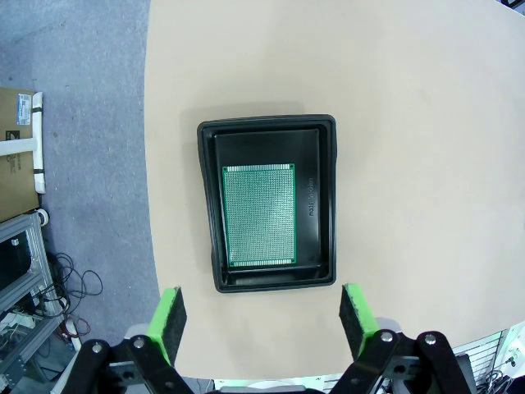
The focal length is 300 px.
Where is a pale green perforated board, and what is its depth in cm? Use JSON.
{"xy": [259, 192], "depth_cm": 32.5}
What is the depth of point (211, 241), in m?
0.340
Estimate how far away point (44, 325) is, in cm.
108.4
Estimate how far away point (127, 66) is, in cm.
106.4
